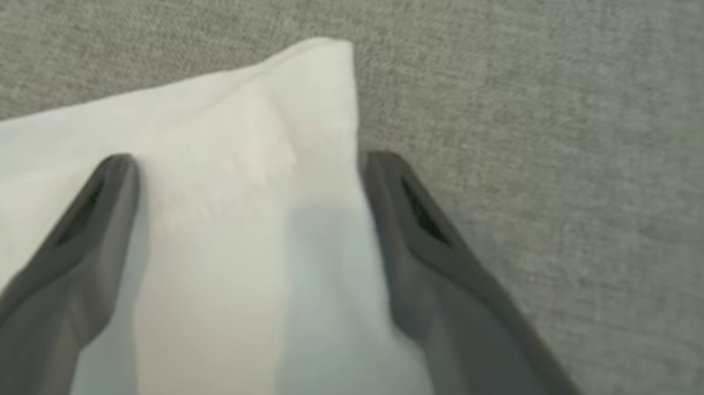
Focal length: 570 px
The camera sees the spot at pixel (514, 211) at a depth of 12 centimeters.
Depth-wise, of the spot at pixel (26, 178) and the spot at pixel (569, 23), the nearer is the spot at pixel (26, 178).
Measured from the camera, the spot at pixel (514, 125) is 12 centimeters away.
The depth of the spot at pixel (150, 184) is 10 centimeters.
Between the spot at pixel (514, 125) and the spot at pixel (150, 184), the distance is 7 centimeters.
The photo places the spot at pixel (126, 30) at a depth of 11 centimeters.
By my estimate, the spot at pixel (79, 125) is 10 centimeters from the camera.
